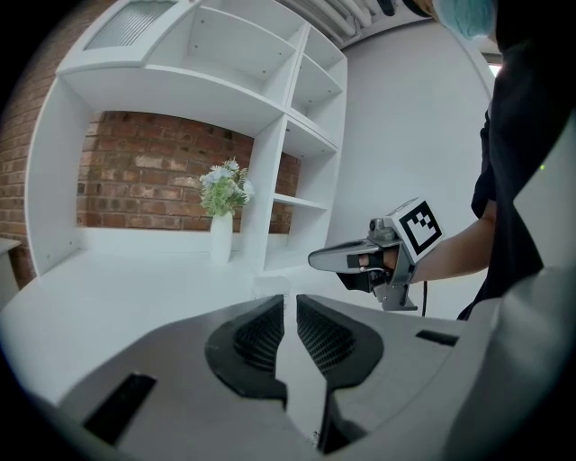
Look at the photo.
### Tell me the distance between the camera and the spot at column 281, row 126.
~350 millimeters

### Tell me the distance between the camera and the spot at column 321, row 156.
~573 millimeters

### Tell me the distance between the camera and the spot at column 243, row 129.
~456 millimeters

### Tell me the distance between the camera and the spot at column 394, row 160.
~599 millimeters

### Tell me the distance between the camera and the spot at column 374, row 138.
~673 millimeters

